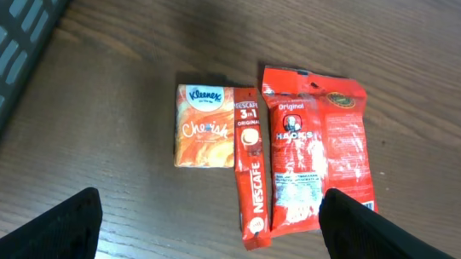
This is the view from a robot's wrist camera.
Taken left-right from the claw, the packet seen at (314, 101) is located 0.105m to the right.
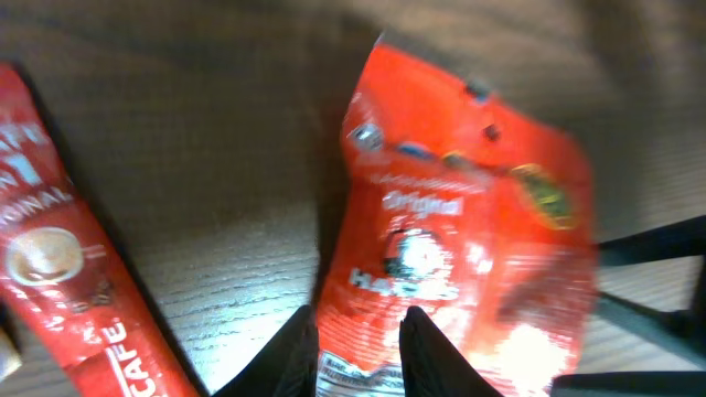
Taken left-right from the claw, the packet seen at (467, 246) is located 0.037m to the right.
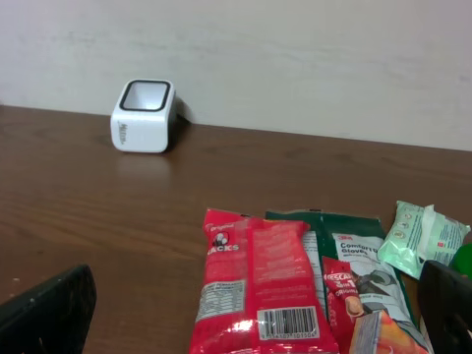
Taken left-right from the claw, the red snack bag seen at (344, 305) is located 0.075m to the right.
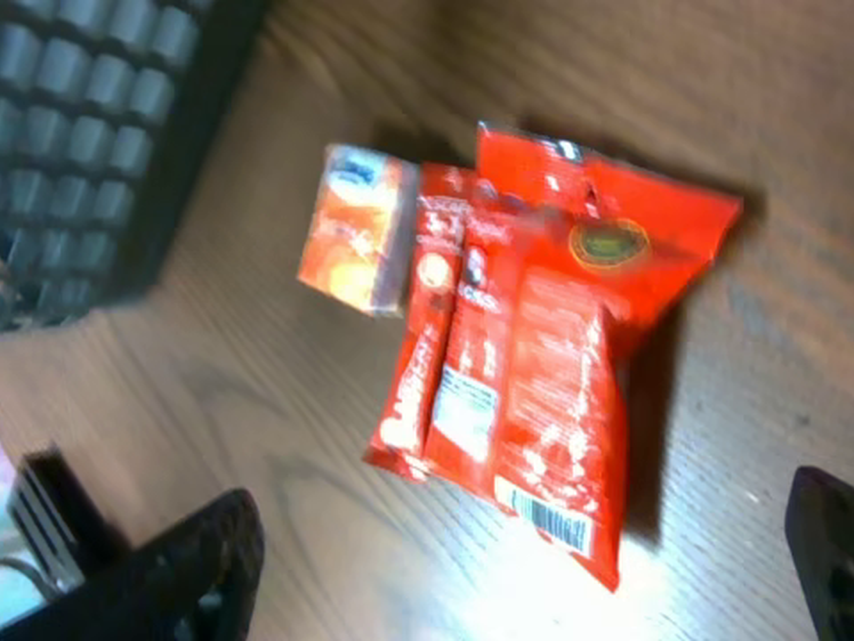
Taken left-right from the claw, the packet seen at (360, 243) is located 0.073m to the left.
